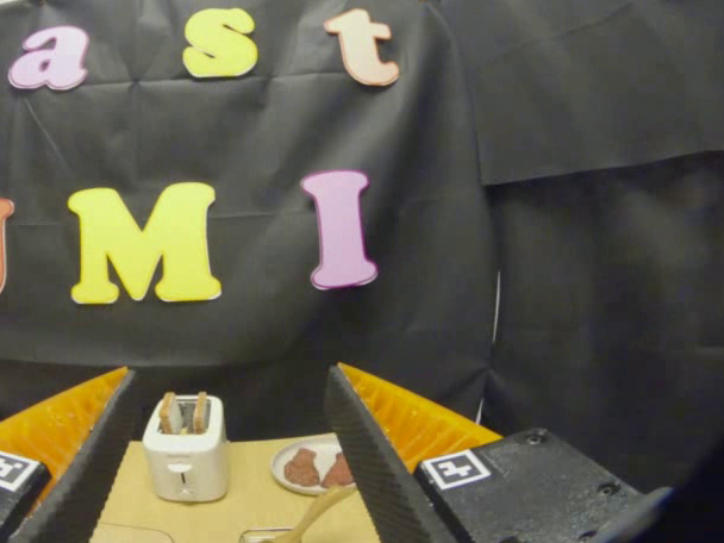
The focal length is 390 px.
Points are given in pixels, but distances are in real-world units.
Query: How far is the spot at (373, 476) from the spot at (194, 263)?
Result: 82.2 cm
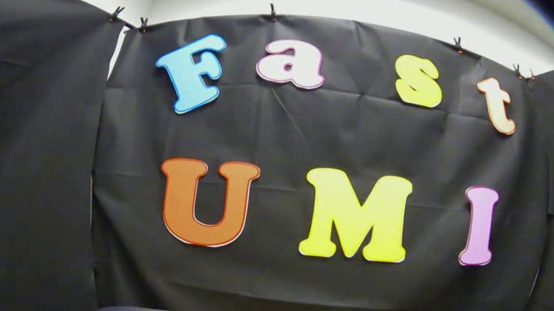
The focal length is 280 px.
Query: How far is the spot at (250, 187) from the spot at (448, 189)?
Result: 68.0 cm
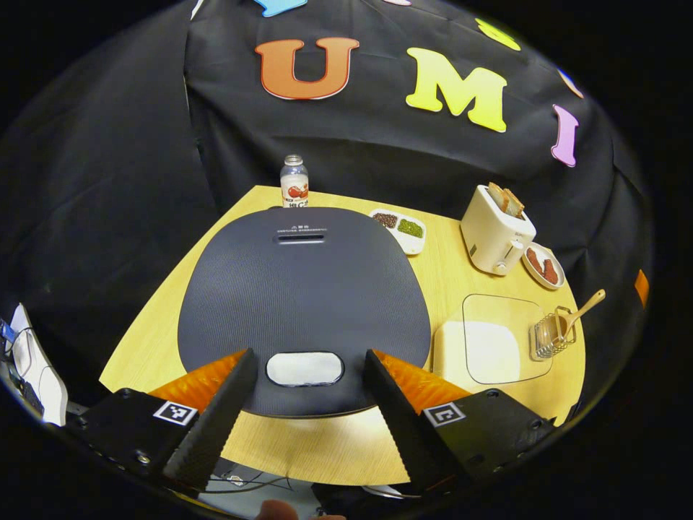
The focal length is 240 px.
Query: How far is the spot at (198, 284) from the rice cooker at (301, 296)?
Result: 8.9 cm
